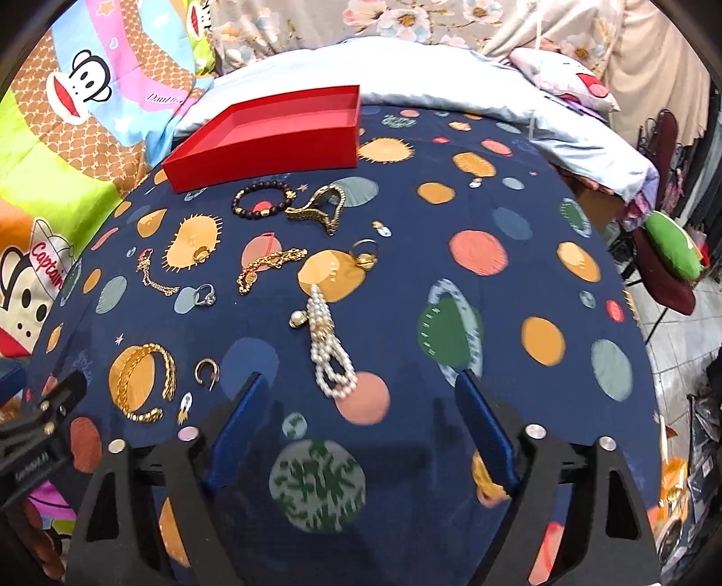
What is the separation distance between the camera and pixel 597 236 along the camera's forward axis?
21.9cm

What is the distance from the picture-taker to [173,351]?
0.539 ft

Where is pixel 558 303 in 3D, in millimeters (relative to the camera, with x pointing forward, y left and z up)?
(175, -149, 0)

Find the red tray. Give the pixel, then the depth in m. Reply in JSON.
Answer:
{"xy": [266, 153], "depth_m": 0.254}

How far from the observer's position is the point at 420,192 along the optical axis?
24.6 centimetres

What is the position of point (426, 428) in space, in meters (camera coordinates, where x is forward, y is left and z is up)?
(0.135, -0.034, -0.066)

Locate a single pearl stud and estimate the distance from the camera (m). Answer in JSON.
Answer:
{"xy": [298, 321], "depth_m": 0.171}

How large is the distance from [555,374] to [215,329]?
229 millimetres

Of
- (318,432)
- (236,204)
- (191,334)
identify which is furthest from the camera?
(236,204)

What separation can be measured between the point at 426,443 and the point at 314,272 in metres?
0.14

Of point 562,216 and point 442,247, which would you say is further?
point 562,216

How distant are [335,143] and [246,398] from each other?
0.834 feet

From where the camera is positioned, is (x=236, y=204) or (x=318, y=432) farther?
(x=236, y=204)

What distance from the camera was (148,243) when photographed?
0.23m

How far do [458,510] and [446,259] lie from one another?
0.17m

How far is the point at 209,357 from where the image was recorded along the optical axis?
162mm

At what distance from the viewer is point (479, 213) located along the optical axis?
0.754ft

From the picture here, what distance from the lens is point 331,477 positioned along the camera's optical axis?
12.3 centimetres

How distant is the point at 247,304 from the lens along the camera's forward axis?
7.28 inches
